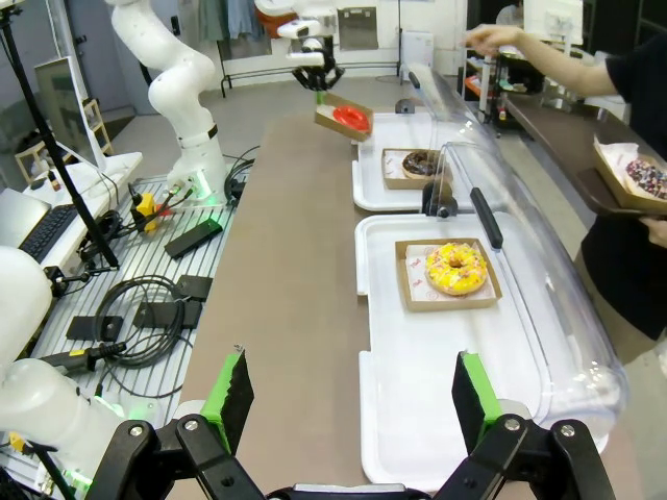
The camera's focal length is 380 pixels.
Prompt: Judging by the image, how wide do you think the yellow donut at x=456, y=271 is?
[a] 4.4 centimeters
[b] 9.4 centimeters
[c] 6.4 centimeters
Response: b

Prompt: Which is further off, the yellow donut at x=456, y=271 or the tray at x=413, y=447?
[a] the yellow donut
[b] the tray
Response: a

